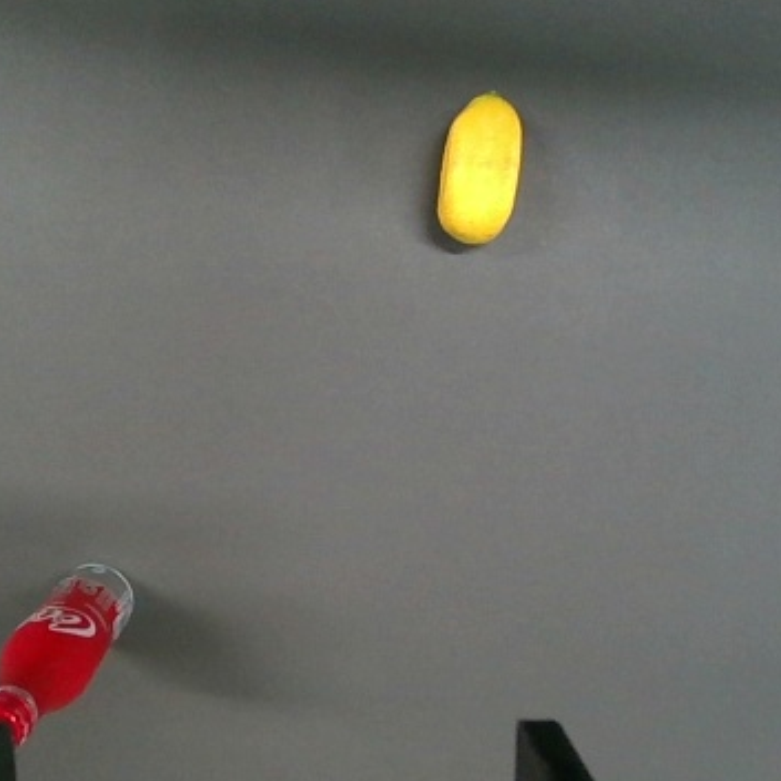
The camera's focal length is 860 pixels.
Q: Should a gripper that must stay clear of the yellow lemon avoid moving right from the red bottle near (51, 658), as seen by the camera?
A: yes
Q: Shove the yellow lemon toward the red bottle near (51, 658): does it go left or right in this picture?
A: left
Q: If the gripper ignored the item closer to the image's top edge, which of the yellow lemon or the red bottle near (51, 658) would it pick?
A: the red bottle
